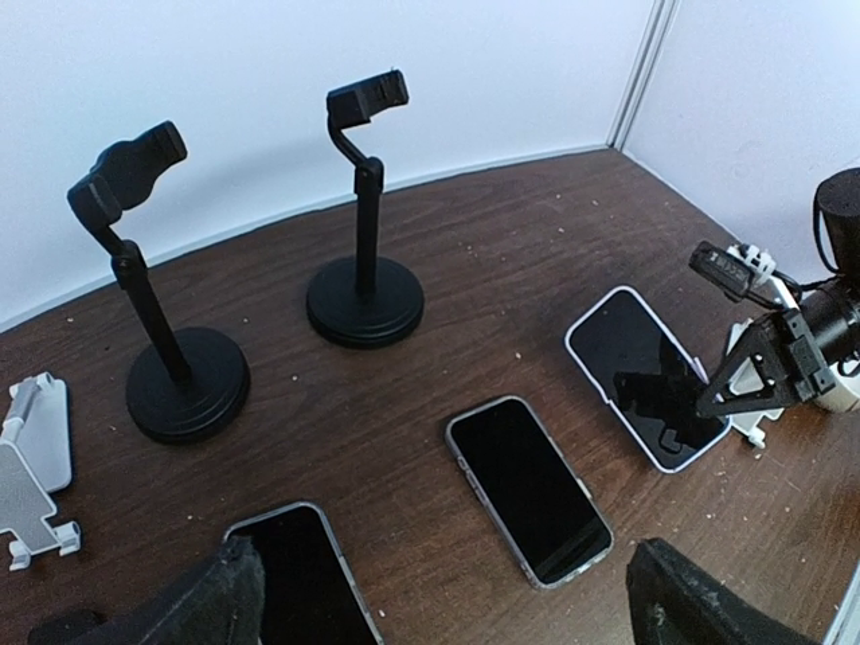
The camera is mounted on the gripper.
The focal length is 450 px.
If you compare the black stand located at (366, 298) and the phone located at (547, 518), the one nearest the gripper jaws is the phone.
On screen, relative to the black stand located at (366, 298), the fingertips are lower.
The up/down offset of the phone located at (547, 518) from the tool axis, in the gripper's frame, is 16.1 cm down.
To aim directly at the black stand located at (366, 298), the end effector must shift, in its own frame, down.
